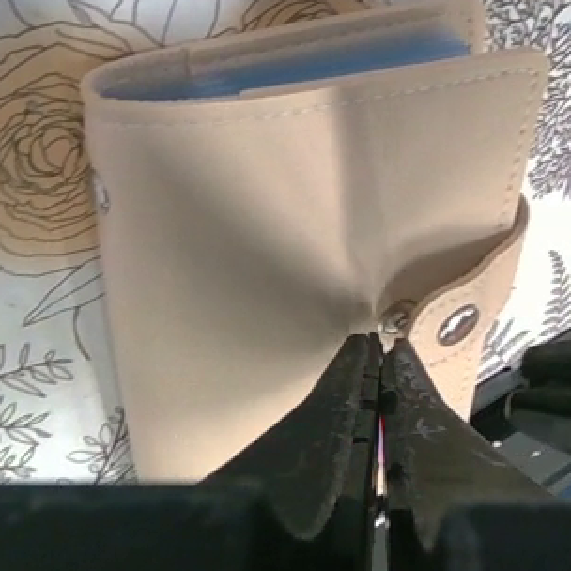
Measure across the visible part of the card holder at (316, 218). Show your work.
Physical size ≈ 7.4 cm
Opposite edges: (106, 277), (522, 201)
Size in pixels = √((522 − 106)² + (277 − 201)²) = 423 px
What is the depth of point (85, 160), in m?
0.123
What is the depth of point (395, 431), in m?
0.097
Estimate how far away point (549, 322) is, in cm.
23.2
